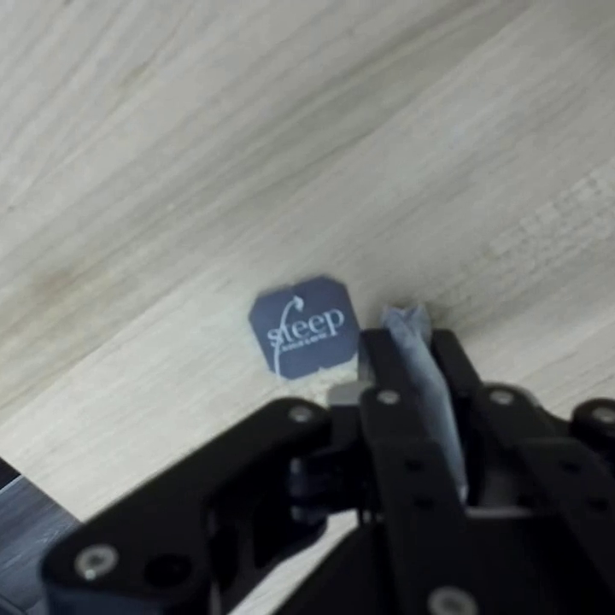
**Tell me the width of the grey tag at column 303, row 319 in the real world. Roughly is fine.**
0.03 meters wide.

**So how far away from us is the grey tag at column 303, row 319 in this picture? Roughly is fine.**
That's 0.17 meters.

